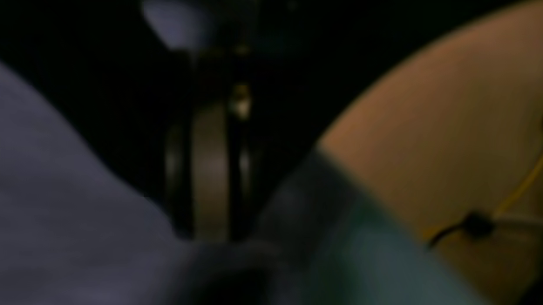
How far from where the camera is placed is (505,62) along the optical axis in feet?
4.779

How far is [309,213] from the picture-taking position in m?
0.234

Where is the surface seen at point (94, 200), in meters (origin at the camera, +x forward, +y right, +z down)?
(0.184, -0.074, 0.020)

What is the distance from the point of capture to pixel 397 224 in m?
0.273

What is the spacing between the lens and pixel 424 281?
0.284 m

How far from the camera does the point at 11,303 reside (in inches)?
6.68

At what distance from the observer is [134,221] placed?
0.633 ft

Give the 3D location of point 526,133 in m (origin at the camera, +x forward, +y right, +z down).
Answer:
(1.515, 0.740, -0.050)

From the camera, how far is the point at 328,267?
248 millimetres

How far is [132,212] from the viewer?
0.193 meters

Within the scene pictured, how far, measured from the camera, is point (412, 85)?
127.8cm

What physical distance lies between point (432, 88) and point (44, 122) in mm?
1261

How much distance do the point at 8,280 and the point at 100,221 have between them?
0.042 metres

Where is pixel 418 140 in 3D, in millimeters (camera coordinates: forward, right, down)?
(1303, 385, -29)

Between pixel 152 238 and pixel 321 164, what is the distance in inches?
3.58

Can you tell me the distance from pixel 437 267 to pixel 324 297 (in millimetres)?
80
